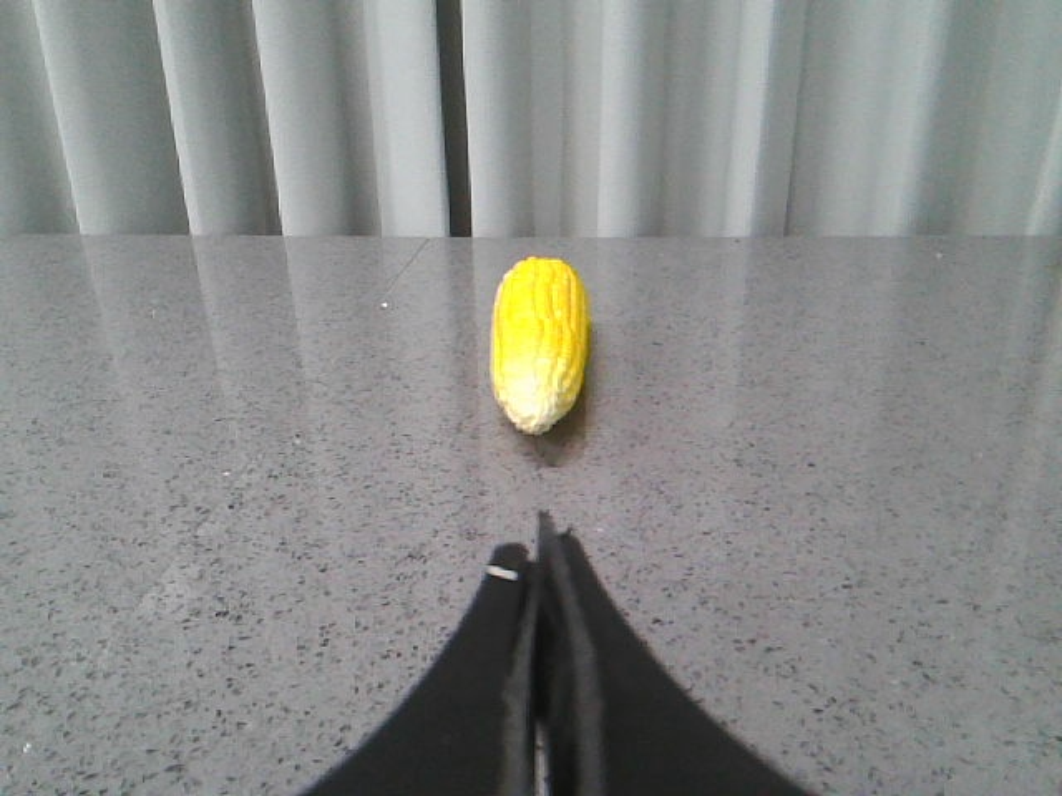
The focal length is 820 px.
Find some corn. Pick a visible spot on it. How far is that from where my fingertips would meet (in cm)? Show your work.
Where the fingertips would meet: at (546, 602), depth ≈ 11.7 cm
Corn: at (541, 340), depth ≈ 36.9 cm
Ahead = object depth − fingertip depth = 36.9 − 11.7 = 25.2 cm
Right of the fingertips ≈ 0.4 cm
Down from the fingertips ≈ -4.9 cm
Straight-line distance = √(ahead² + right² + down²) = √(25.2² + 0.4² + (-4.9)²) = 25.7 cm
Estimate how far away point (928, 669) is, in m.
0.231
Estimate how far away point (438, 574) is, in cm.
27.4
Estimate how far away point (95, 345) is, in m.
0.484
